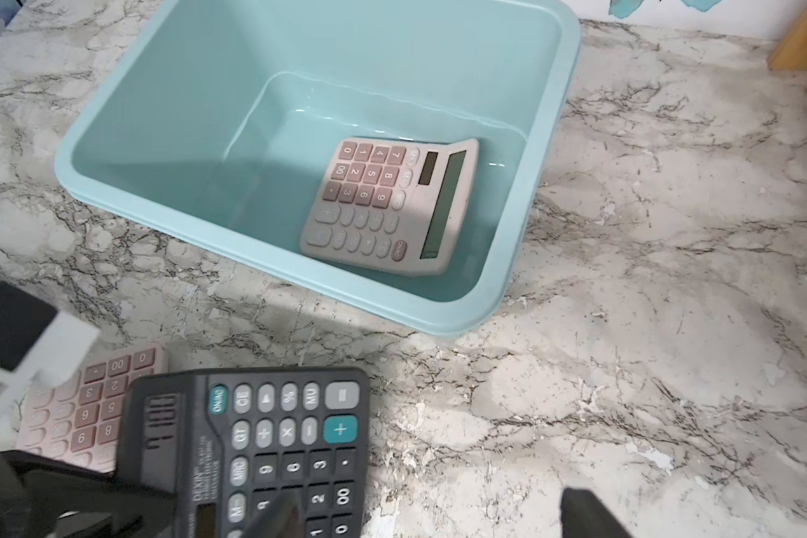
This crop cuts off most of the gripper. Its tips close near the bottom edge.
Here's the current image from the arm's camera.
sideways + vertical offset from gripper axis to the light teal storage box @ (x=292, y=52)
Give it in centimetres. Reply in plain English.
Needs 11.6 cm left and 8.5 cm up to point at the light teal storage box @ (x=292, y=52).
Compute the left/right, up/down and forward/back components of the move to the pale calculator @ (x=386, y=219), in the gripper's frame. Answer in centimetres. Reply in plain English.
The TCP reaches the pale calculator @ (x=386, y=219) after a tool-frame translation of 3.1 cm left, 3.3 cm down and 28.0 cm forward.
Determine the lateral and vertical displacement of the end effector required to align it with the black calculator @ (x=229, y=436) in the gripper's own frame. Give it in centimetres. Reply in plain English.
To line the gripper up with the black calculator @ (x=229, y=436) in its own frame, it should move 11.5 cm left and 10.6 cm down.
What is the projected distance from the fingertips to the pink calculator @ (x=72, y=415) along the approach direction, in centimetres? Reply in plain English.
About 19.2 cm.
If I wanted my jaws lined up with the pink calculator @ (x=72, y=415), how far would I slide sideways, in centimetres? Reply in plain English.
That's 27.7 cm left.
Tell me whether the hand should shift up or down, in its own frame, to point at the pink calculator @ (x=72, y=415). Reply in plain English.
In the end effector's frame, pointing straight at the pink calculator @ (x=72, y=415) requires the gripper to move down.
